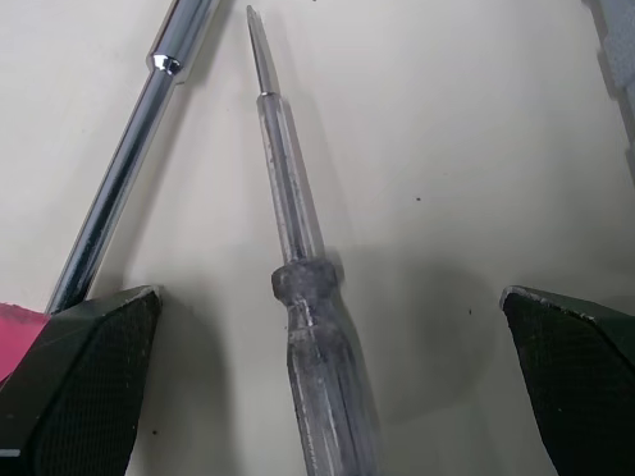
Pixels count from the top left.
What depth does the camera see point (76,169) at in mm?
Point (76,169) sits 103 millimetres from the camera.
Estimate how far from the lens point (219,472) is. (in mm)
The range from the camera to point (219,472) is 91 millimetres.
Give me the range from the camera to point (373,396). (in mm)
The distance between the lens and point (373,396) is 96 millimetres.
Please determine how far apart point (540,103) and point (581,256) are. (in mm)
distance from point (540,103) to point (581,256) is roughly 35 millimetres
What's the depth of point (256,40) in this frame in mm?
Looking through the camera, point (256,40) is about 111 millimetres away.
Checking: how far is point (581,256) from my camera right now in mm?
Point (581,256) is at a depth of 106 millimetres.
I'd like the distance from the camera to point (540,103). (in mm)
The distance from the camera to point (540,103) is 115 millimetres.
